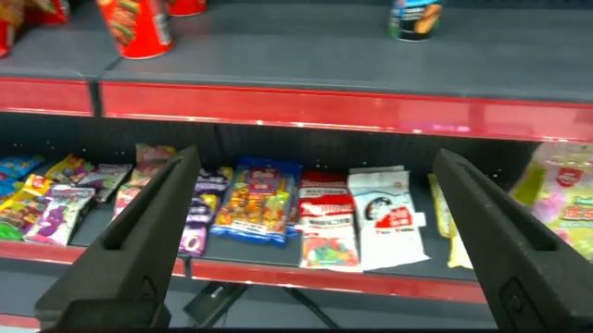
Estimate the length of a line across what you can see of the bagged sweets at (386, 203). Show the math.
True size ≈ 23.1 cm
Edges: (380, 167), (396, 265)
Size in the image = √((396 - 380)² + (265 - 167)²) = 99 px
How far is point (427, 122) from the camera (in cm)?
32.4
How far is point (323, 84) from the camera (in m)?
0.33
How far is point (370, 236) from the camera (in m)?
0.64
